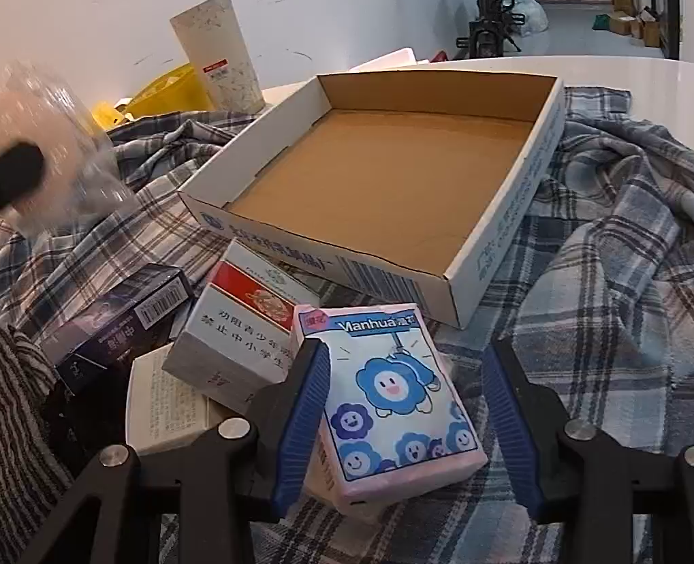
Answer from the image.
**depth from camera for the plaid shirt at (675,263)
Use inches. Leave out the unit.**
6.0

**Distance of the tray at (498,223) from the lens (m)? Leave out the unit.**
0.185

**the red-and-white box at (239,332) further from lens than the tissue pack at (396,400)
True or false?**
true

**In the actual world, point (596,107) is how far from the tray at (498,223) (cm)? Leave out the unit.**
19.9

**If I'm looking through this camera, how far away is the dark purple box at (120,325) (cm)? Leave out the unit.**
20.4

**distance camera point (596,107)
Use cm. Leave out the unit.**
27.8

